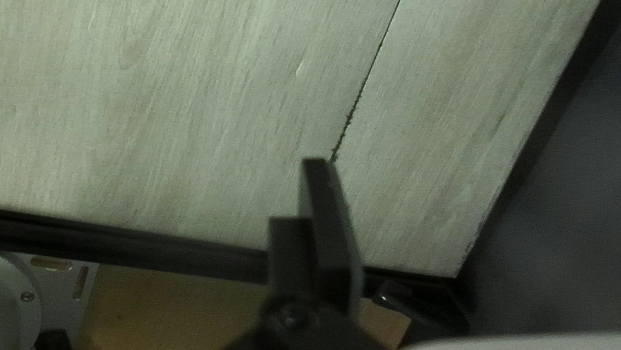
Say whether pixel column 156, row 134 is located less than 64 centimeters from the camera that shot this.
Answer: Yes
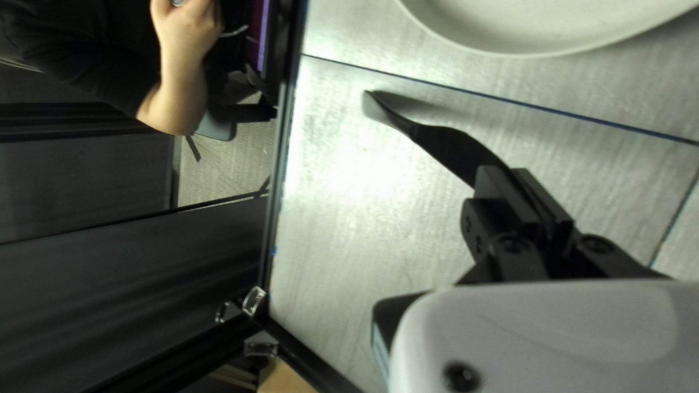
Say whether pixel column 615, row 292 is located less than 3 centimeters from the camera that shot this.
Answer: No
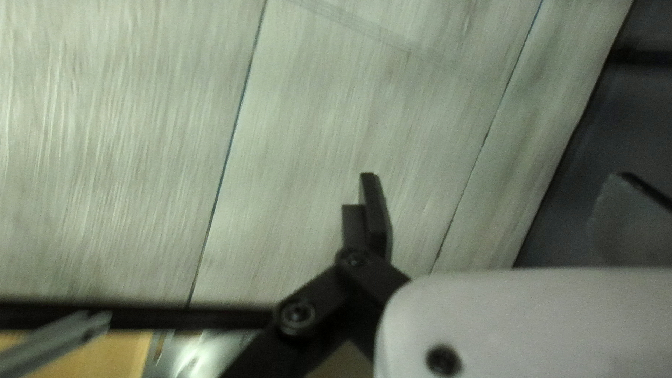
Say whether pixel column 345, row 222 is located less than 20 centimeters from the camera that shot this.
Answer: Yes
